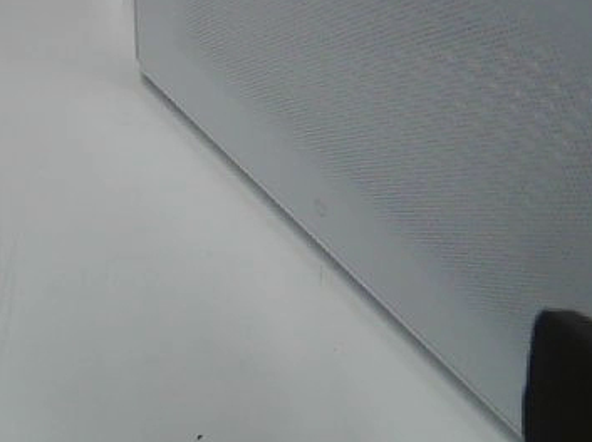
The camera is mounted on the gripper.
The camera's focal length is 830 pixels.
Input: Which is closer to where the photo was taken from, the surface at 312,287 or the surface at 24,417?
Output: the surface at 24,417
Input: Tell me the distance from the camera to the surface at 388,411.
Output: approximately 41.2 cm
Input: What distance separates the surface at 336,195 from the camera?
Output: approximately 43.3 cm
